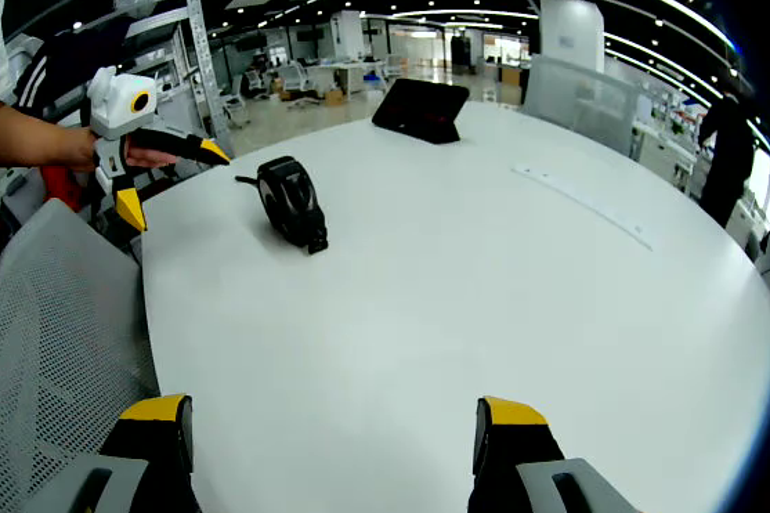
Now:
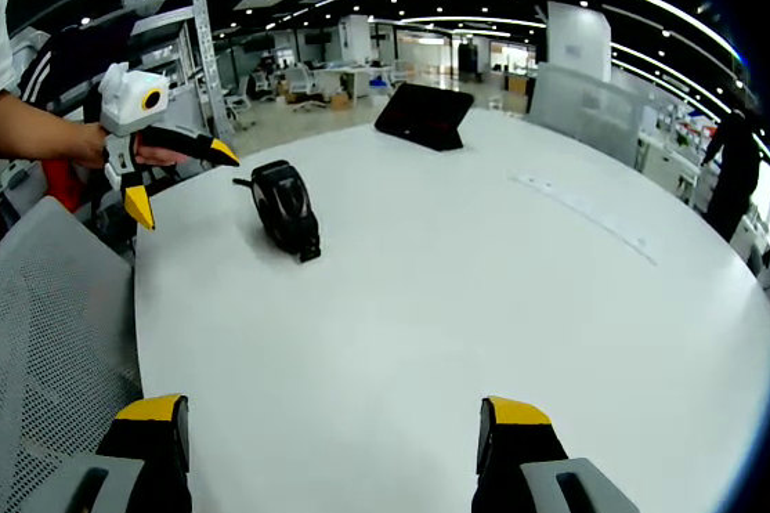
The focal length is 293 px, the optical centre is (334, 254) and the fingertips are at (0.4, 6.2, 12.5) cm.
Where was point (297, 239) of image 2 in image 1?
[304, 233]
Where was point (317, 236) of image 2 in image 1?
[324, 229]
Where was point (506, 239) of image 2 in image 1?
[506, 229]
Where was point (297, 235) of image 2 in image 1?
[304, 229]
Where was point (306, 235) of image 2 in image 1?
[313, 228]
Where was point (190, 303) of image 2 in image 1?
[200, 299]
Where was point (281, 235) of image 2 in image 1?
[288, 229]
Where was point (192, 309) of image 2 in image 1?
[203, 304]
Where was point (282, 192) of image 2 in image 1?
[290, 187]
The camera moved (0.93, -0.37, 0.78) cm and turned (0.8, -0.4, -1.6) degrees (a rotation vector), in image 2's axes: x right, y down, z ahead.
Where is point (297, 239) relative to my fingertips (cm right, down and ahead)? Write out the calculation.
In image 1: (304, 233)
Lens distortion: small
Corrected for the turn = (304, 233) rotated by (-0.8, 0.4, 1.6) degrees = (307, 236)
Disparity in x = 307 - 297 = 10 px
Pixels from centre = 307 - 334 = -27 px
Depth = (focal length * move right - pixels from centre * move ahead) / disparity = (293 * 0.93 - (-27) * 0.78) / 10 = (272.49 - (-21.06)) / 10 = 293.55 / 10 = 29.4 cm
Right of the camera = (x - centre x) * depth / focal length = (297 - 334) * 29.4 / 293 = -3.7 cm
Down from the camera = (y - centre y) * depth / focal length = (239 - 254) * 29.4 / 293 = -1.5 cm
From the fingertips = (right, down, depth) - fingertips = (-3.7, -1.5, 29.4) - (0.4, 6.2, 12.5) = (-4.1, -7.7, 16.9) cm
Between the fingers? no
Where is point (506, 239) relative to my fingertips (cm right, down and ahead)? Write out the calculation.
In image 1: (506, 229)
Lens distortion: too large to triangulate
Depth by eye: about 28.9 cm
Right of the camera: about 19.4 cm
Down from the camera: about -1.7 cm
From the fingertips = (right, down, depth) - fingertips = (19.4, -1.7, 28.9) - (0.4, 6.2, 12.5) = (19.0, -7.9, 16.4) cm
Between the fingers? no
